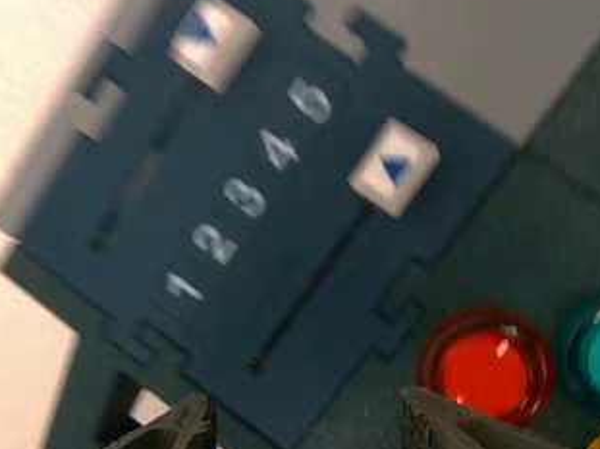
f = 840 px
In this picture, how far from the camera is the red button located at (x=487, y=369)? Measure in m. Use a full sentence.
From where the picture was taken, the red button located at (x=487, y=369) is about 0.203 m away.
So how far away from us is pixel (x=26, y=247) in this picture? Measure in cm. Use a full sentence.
From where the picture was taken, pixel (x=26, y=247) is about 23.3 cm away.
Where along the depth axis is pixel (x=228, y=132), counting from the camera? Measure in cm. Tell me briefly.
Looking through the camera, pixel (x=228, y=132) is about 22.2 cm away.
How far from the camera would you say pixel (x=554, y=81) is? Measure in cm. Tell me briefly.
The camera is separated from pixel (x=554, y=81) by 20.7 cm.
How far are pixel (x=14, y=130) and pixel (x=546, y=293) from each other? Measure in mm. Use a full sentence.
Measured point to point, pixel (x=14, y=130) and pixel (x=546, y=293) are 218 mm apart.
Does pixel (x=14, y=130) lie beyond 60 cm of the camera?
No.
